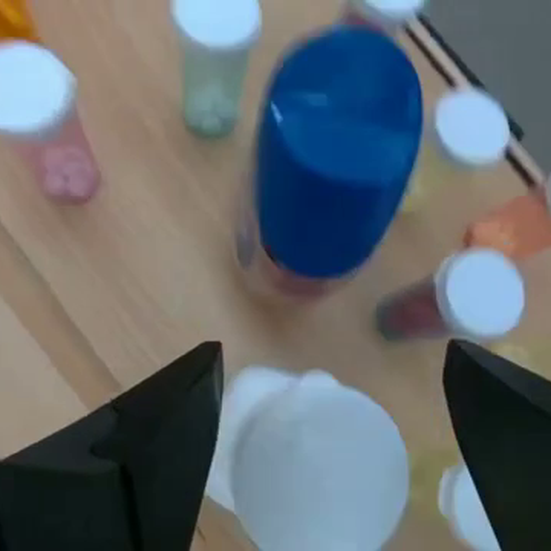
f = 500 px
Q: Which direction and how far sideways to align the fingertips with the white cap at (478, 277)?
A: 4.6cm right
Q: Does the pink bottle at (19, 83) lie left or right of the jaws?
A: Left
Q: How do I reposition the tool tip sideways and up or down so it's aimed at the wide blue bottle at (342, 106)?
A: 0.2cm right and 5.3cm up
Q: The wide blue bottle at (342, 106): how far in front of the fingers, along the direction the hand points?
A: 2.6cm
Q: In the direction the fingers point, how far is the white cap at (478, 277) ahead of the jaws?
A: 4.3cm
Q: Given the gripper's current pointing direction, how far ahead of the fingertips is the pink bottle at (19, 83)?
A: 4.4cm
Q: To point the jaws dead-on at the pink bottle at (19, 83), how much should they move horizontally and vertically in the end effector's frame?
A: 8.2cm left and 5.8cm up
